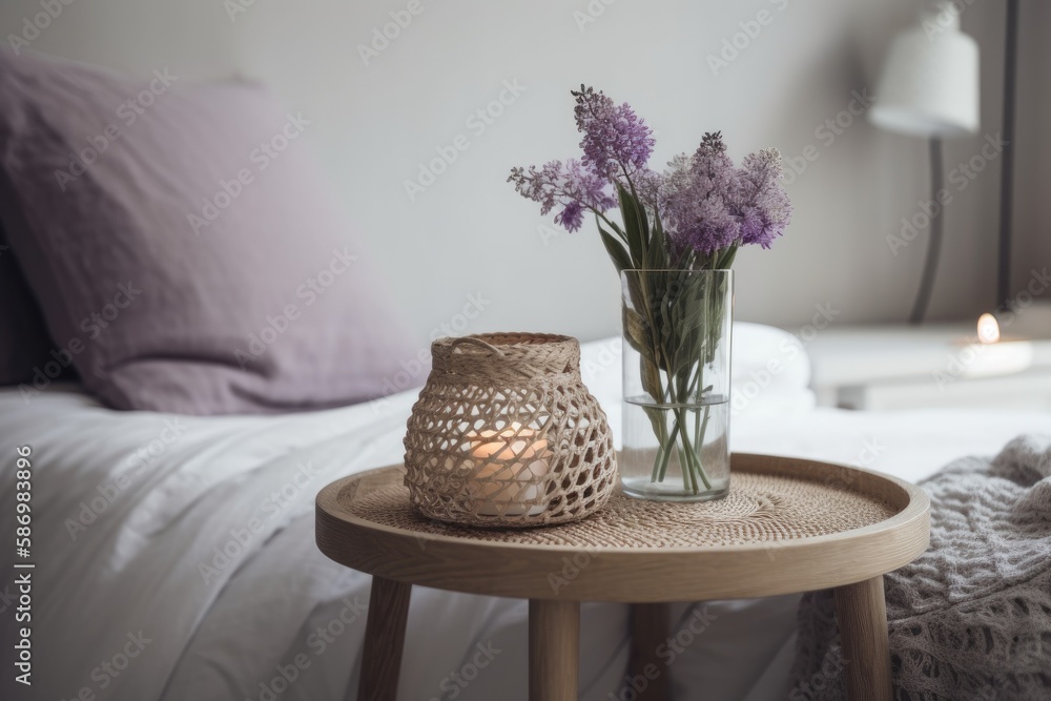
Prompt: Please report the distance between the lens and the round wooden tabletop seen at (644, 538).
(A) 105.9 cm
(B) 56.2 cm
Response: (A)

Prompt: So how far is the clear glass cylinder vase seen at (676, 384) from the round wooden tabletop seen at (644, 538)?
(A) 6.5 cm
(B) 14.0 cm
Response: (B)

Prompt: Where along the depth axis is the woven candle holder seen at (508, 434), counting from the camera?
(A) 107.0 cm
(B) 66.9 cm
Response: (A)

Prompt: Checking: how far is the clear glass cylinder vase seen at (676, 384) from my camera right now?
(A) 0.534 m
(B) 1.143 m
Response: (B)

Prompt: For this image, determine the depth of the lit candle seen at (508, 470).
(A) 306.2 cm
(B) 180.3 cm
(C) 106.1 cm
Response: (C)

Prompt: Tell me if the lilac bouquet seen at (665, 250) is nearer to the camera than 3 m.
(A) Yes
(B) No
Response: (A)

